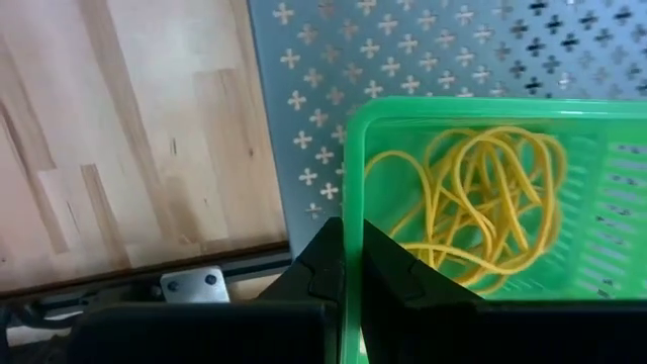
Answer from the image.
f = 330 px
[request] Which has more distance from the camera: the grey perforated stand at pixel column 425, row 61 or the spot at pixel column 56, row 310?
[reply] spot at pixel column 56, row 310
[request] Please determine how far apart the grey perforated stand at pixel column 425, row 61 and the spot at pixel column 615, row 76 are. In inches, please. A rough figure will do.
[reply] 4
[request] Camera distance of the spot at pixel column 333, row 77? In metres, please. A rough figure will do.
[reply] 0.15
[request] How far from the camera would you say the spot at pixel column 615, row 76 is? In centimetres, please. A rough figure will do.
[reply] 17
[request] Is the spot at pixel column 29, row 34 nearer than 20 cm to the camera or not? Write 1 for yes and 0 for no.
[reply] 0
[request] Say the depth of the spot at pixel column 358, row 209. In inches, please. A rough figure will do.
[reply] 3
